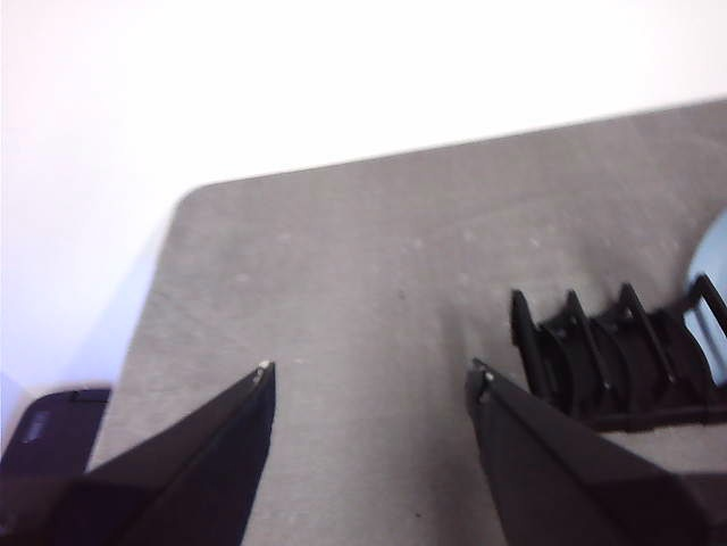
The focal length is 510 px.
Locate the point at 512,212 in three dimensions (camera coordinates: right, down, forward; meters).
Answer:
(0.189, -0.083, 0.694)

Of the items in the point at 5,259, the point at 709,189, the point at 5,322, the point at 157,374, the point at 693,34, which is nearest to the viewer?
the point at 157,374

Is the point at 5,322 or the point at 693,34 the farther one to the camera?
the point at 5,322

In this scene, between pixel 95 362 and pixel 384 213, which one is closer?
pixel 384 213

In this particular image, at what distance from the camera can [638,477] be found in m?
0.07

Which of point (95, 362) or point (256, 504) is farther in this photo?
point (95, 362)

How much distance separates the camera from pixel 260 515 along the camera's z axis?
481 mm

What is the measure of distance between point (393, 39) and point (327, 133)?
0.17 meters

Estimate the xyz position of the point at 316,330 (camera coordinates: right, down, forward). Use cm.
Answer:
(-6.7, 6.8, 61.8)

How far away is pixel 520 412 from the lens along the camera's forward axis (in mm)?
98

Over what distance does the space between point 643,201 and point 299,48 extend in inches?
19.55

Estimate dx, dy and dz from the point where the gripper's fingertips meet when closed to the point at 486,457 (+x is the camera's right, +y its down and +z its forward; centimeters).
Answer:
(2.5, 1.4, -1.8)

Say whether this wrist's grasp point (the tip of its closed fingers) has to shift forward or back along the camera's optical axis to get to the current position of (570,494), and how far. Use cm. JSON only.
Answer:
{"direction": "back", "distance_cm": 5.4}

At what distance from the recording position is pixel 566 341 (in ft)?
1.70

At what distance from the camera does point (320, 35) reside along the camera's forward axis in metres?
0.69

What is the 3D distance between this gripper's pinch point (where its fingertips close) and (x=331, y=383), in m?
0.44

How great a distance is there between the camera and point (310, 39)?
2.276 feet

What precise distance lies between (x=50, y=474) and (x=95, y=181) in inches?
28.33

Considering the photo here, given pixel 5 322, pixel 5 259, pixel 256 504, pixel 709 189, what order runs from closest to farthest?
1. pixel 256 504
2. pixel 709 189
3. pixel 5 259
4. pixel 5 322

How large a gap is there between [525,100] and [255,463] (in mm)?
767

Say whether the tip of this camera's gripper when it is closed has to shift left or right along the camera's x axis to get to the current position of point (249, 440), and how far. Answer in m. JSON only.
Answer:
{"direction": "left", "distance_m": 0.025}

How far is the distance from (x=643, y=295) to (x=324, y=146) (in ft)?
1.65

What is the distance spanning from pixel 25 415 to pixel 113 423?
91.5cm

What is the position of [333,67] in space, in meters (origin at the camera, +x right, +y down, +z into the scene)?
(-0.055, -0.288, 0.724)

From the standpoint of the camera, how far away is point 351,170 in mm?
820

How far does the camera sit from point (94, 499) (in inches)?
2.37

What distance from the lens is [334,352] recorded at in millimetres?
591
